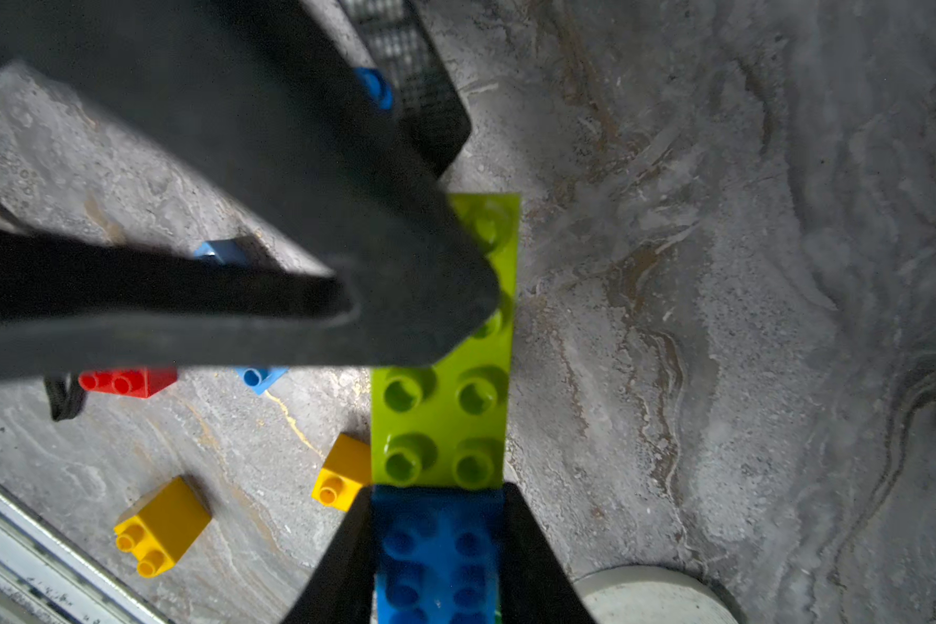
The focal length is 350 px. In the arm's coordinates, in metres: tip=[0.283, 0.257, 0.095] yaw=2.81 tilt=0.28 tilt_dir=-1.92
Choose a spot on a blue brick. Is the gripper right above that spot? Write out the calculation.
Blue brick: at (437, 529)
Going straight down, the gripper lands at: (440, 508)
Error right in the image ~ 0.000 m
Error up in the image ~ 0.004 m
Image right, in the arm's axes = (cos(yaw), sin(yaw)) = (cos(2.81), sin(2.81)) = (-0.946, 0.326)
Image up, in the arm's axes = (-sin(yaw), cos(yaw)) = (-0.326, -0.946)
Move = error right * image right + error up * image up = 0.000 * (-0.946, 0.326) + 0.004 * (-0.326, -0.946) = (-0.001, -0.004) m
Goal = tip + move = (0.283, 0.257) + (-0.001, -0.004) = (0.282, 0.253) m
Distance to move = sqrt((-0.001)**2 + (-0.004)**2) = 0.004 m
Lined up (within 0.02 m)? 0.004 < 0.02, so yes
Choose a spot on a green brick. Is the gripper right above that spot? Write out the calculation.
Green brick: at (441, 404)
Going straight down, the gripper lands at: (440, 508)
Error right in the image ~ 0.000 m
Error up in the image ~ 0.033 m
Image right, in the arm's axes = (cos(yaw), sin(yaw)) = (cos(2.81), sin(2.81)) = (-0.946, 0.326)
Image up, in the arm's axes = (-sin(yaw), cos(yaw)) = (-0.326, -0.946)
Move = error right * image right + error up * image up = 0.000 * (-0.946, 0.326) + 0.033 * (-0.326, -0.946) = (-0.011, -0.031) m
Goal = tip + move = (0.283, 0.257) + (-0.011, -0.031) = (0.272, 0.226) m
Distance to move = sqrt((-0.011)**2 + (-0.031)**2) = 0.033 m
Lined up (within 0.02 m)? 0.033 >= 0.02, so no
